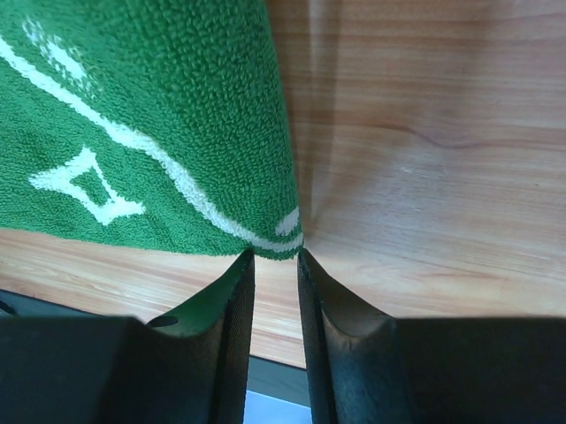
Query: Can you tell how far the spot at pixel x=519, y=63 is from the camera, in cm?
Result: 7.4 cm
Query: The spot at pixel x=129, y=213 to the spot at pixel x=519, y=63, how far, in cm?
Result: 12.2 cm
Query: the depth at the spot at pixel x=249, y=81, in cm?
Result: 7.5 cm
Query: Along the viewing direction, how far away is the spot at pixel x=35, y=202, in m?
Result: 0.130 m
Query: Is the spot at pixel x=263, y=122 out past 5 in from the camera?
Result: no
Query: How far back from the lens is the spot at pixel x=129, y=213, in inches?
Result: 4.9 in
